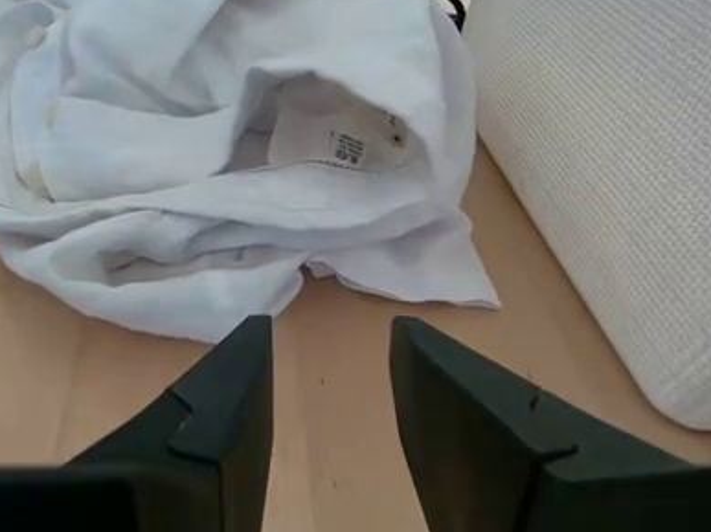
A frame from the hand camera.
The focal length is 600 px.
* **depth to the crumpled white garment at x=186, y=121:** 29 cm.
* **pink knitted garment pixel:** No pink knitted garment in this image.
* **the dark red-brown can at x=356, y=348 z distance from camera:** Dark red-brown can not found.
